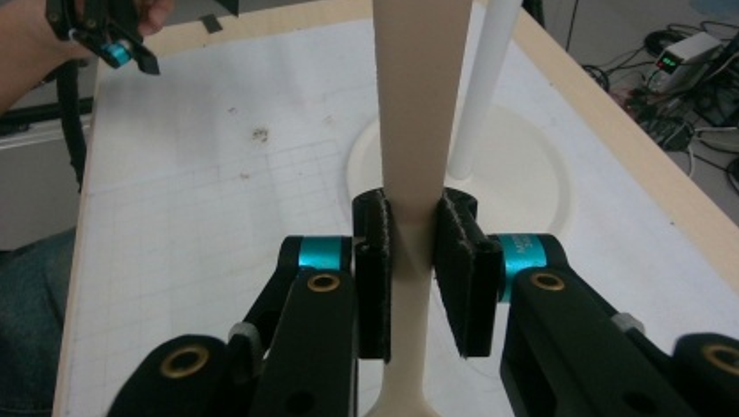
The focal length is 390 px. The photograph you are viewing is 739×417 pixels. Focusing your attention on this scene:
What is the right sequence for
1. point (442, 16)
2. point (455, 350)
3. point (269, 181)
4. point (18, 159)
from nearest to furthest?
1. point (442, 16)
2. point (455, 350)
3. point (269, 181)
4. point (18, 159)

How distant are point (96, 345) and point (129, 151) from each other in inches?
7.75

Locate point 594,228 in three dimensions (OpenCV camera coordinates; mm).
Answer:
(198, 18, 335)

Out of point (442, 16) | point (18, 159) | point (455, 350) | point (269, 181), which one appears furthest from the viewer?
point (18, 159)

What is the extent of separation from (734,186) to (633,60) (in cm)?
62.6

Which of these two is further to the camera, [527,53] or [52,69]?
[527,53]

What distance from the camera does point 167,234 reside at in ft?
1.099

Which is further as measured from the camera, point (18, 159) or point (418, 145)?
point (18, 159)

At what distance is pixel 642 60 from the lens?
1520 mm

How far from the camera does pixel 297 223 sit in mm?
340

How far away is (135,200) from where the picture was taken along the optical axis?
35.5 cm

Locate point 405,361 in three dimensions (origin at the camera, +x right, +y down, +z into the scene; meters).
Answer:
(0.013, 0.056, 0.142)

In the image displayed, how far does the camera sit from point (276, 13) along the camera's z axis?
55.2 centimetres

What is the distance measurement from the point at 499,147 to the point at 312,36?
0.289 m

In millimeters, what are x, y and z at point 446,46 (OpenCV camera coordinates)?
(14, -29, 69)

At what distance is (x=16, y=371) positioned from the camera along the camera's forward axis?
1.285 ft

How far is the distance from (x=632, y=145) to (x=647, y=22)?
177.3cm

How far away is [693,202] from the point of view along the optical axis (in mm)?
353

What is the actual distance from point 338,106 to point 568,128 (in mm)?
247

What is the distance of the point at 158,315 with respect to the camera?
0.295m

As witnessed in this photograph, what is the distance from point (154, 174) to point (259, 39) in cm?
23.2

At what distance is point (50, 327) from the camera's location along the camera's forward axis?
1.378 ft

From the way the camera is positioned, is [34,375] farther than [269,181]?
Yes
